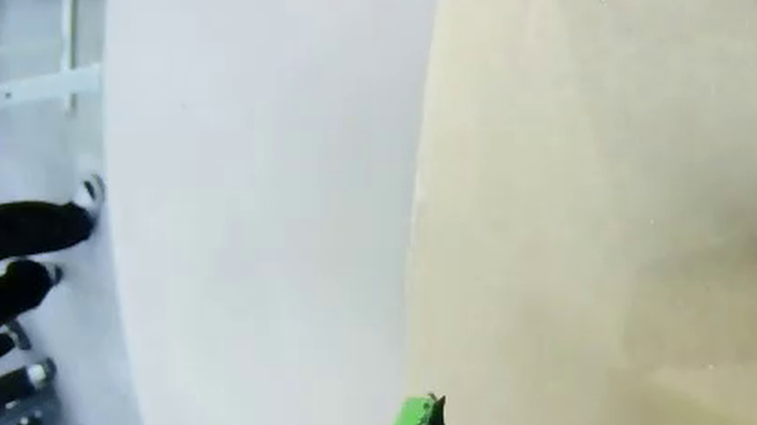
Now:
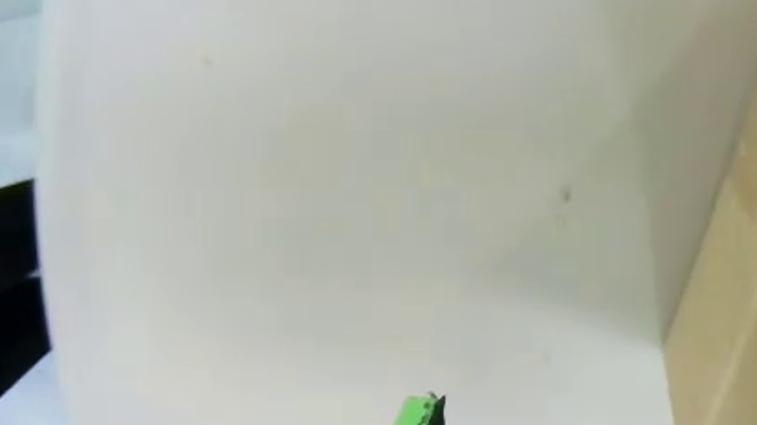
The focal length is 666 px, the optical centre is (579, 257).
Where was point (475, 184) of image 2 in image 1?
[352, 203]
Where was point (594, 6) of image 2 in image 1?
[419, 34]
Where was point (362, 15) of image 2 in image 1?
[270, 63]
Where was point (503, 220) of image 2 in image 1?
[375, 237]
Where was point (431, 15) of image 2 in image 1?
[311, 58]
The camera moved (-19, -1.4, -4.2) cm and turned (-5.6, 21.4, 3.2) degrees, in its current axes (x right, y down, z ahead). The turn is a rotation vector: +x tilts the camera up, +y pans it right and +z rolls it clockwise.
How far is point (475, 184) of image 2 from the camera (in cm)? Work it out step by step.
Match in image 1: (352, 203)
Lens distortion: too large to triangulate
Depth ≈ 31.2 cm
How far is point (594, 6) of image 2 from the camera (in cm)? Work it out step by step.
Match in image 1: (419, 34)
Lens distortion: too large to triangulate
Depth ≈ 28.0 cm
